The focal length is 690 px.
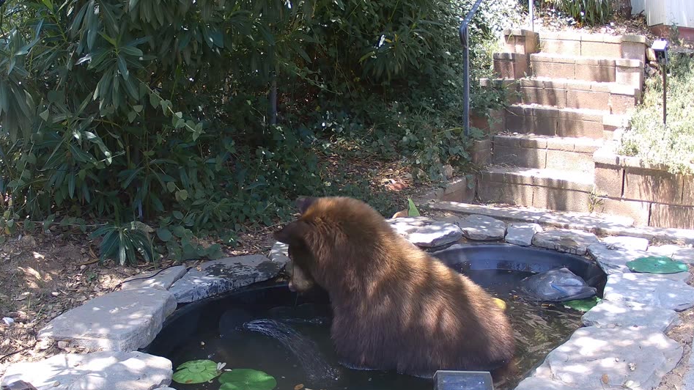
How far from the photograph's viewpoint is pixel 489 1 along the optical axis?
11571 millimetres

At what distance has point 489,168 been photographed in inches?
348

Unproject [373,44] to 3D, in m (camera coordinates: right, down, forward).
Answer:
(0.33, -1.88, 8.76)

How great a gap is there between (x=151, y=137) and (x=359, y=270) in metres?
2.44

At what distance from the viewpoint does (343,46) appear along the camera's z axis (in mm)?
8961

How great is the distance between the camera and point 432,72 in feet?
30.9

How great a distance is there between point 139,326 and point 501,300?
269 centimetres

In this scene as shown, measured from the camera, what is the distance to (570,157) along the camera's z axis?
29.0ft

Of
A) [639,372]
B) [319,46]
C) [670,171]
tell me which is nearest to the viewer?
[639,372]

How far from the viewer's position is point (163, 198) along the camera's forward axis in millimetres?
5833

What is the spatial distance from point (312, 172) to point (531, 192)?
2955mm

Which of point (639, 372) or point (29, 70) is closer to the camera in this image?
point (639, 372)

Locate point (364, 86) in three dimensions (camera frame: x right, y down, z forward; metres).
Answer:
(0.23, -1.47, 9.43)

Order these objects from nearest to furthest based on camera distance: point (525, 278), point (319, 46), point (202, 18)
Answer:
point (202, 18) < point (525, 278) < point (319, 46)

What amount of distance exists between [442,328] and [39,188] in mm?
3500

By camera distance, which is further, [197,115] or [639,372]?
[197,115]

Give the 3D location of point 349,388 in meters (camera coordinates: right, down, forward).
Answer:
(0.01, 1.13, 4.03)

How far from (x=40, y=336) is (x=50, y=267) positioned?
995 millimetres

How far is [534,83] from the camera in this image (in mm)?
9756

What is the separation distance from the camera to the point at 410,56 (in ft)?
29.1

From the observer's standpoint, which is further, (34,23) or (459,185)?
(459,185)

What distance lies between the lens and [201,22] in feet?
16.1

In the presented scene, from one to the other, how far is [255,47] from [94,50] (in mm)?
1699
